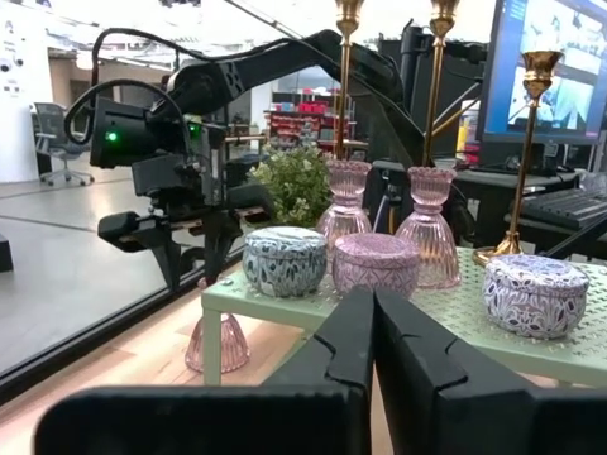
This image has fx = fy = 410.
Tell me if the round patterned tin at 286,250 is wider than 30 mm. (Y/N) Y
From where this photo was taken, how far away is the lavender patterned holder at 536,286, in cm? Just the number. 27.4
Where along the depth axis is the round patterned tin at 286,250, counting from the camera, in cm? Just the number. 31.1
